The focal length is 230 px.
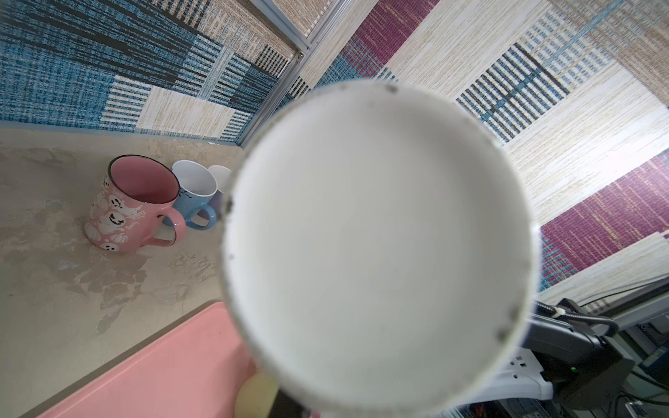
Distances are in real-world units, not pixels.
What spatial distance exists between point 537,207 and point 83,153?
3.209 ft

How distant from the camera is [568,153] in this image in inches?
21.19

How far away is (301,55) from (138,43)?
0.440 m

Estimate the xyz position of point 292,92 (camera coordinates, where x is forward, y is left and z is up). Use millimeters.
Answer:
(793, 95, 347)

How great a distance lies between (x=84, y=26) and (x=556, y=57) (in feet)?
3.002

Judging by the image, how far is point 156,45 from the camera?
461 millimetres

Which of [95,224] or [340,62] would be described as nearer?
[95,224]

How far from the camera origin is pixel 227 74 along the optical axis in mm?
626

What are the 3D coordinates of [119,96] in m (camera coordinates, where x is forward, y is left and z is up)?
(0.482, 0.415, 0.203)

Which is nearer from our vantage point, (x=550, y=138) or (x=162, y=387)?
(x=162, y=387)

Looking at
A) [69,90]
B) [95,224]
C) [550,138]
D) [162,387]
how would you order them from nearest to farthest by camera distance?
1. [162,387]
2. [95,224]
3. [69,90]
4. [550,138]

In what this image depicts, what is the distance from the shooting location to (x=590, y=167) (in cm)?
52.8

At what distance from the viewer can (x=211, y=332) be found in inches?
15.01

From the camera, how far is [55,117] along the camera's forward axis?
1.411ft

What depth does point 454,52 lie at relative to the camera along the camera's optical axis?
59.5 cm

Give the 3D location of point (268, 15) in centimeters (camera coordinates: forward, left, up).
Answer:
(53.8, 12.0, 40.1)

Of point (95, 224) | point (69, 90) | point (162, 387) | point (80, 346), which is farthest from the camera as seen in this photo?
point (69, 90)

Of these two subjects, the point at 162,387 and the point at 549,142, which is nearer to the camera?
the point at 162,387

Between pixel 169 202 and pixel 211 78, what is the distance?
402 millimetres

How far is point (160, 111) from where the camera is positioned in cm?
57.0

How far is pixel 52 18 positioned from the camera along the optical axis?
1.119 ft

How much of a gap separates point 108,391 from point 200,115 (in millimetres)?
593

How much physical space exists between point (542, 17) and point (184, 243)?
88.5 cm
